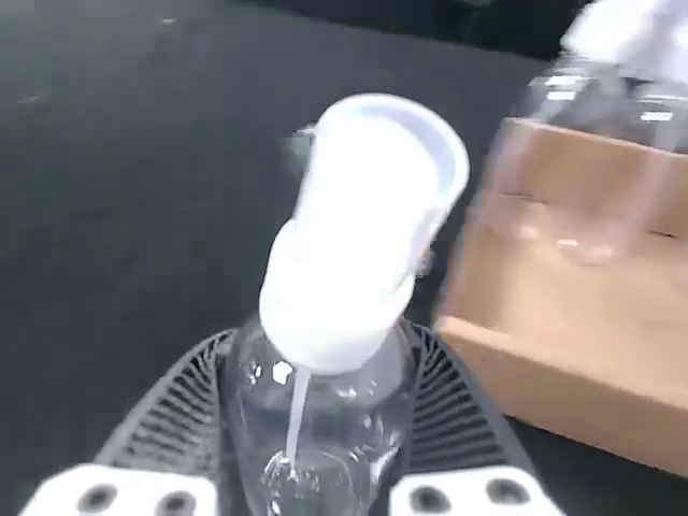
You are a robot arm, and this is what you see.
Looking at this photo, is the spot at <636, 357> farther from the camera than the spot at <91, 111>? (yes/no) No
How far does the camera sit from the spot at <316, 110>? 0.337 m
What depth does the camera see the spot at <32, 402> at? 0.220 m
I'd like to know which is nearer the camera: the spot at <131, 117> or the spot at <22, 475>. The spot at <22, 475>
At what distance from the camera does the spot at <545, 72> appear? 0.359 m
